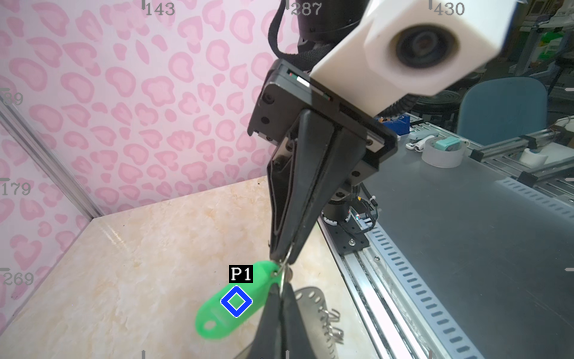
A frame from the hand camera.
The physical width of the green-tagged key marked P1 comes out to 2 cm.
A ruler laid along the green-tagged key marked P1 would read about 5 cm.
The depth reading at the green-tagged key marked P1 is 10 cm.
